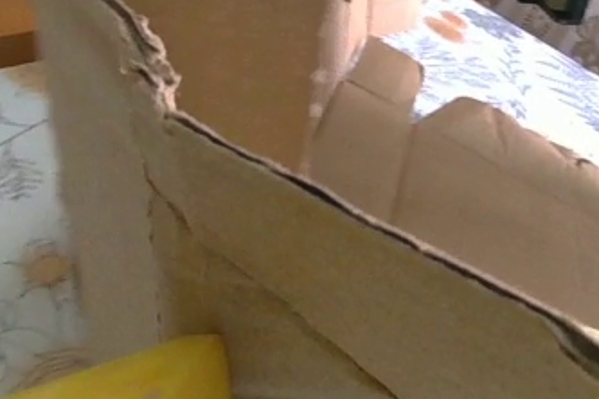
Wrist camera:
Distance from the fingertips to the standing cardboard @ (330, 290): 0.021 metres.
